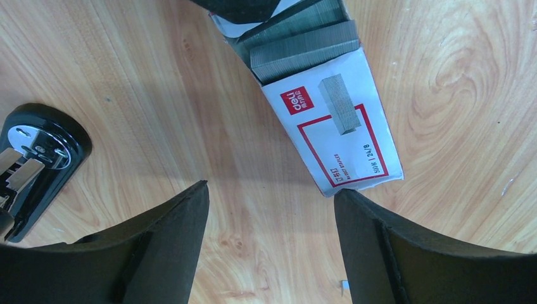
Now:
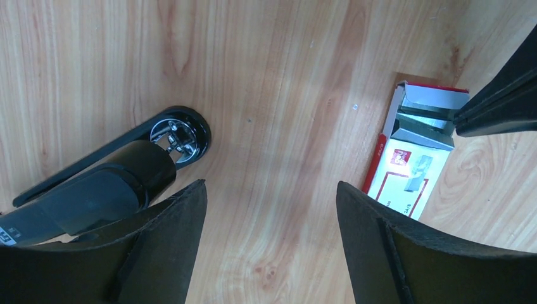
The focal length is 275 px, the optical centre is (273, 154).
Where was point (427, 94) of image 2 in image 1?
out of view
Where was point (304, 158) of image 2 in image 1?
[200, 126]
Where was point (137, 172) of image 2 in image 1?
moved
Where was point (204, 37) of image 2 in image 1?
out of view
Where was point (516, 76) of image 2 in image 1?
moved
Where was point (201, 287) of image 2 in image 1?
hidden
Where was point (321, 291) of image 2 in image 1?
[301, 252]
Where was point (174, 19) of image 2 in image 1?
out of view
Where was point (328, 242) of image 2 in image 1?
[282, 209]
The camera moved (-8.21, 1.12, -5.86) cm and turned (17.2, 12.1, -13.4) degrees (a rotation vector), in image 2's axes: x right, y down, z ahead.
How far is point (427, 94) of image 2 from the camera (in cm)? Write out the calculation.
Same point in image 1: out of view, so can't triangulate
Depth by eye ≈ 14.8 cm
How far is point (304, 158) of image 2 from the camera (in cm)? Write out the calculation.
Same point in image 1: (200, 126)
Lens distortion: small
Corrected for the turn = (200, 126) rotated by (-17.2, -12.1, 13.4) degrees = (132, 185)
Shift in x = 132 - 304 = -172 px
Pixels from centre = 132 - 273 = -141 px
Depth = (focal length · move right - pixels from centre · move ahead) / shift = (275 · (-8.21) - (-141) · (-5.86)) / (-172) = (-2257.75 - 826.26) / (-172) = -3084.01 / (-172) = 17.9 cm
